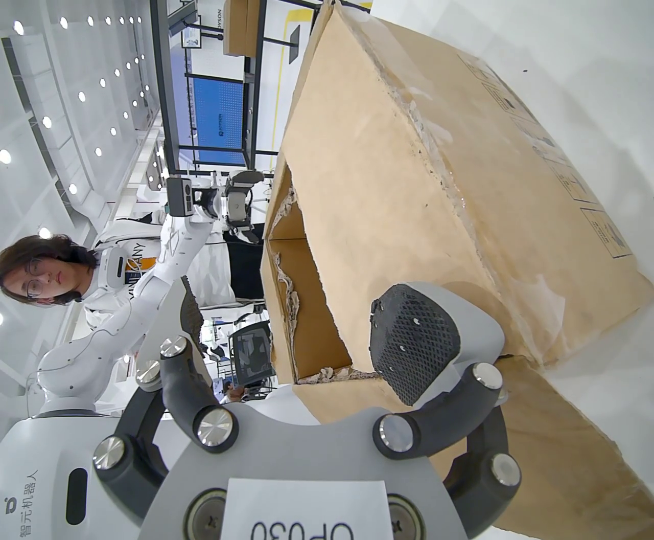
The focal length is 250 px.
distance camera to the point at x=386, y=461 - 5.4 centimetres
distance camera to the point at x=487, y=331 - 7.6 centimetres
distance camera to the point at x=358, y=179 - 14.6 centimetres
